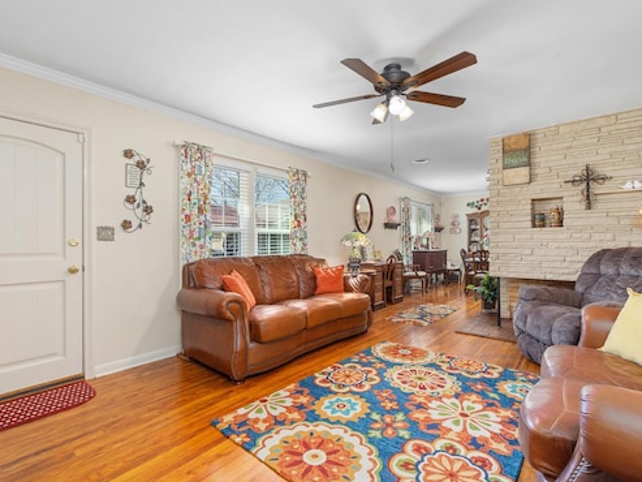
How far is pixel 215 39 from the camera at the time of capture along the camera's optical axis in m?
2.17

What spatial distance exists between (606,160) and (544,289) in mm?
1741

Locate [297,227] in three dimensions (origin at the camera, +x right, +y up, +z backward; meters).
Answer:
(-0.33, 0.20, -4.60)

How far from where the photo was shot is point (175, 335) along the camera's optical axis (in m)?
3.33

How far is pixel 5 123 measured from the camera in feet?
7.81

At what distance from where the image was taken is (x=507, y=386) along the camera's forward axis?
2452 millimetres

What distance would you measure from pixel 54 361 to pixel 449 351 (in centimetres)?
346

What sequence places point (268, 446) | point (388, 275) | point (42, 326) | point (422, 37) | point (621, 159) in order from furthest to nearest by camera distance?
point (388, 275) → point (621, 159) → point (42, 326) → point (422, 37) → point (268, 446)

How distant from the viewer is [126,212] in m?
3.00

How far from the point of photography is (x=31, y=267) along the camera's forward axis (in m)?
2.49

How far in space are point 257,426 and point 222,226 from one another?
7.90 ft

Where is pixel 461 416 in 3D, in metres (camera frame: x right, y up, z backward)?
(0.89, -1.10, -2.06)

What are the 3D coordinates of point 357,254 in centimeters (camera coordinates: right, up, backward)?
(62, -23, -552)

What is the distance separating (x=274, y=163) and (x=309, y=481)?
3.60m

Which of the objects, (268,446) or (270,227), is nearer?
(268,446)

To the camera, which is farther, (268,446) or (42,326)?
(42,326)

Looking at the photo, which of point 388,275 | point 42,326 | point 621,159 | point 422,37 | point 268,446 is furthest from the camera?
point 388,275

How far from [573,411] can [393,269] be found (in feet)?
14.8

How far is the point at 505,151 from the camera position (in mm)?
4133

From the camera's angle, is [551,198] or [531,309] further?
[551,198]

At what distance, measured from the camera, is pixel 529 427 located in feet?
3.80

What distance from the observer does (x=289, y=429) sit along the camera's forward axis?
1947 mm

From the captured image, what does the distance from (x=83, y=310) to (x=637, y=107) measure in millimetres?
5622
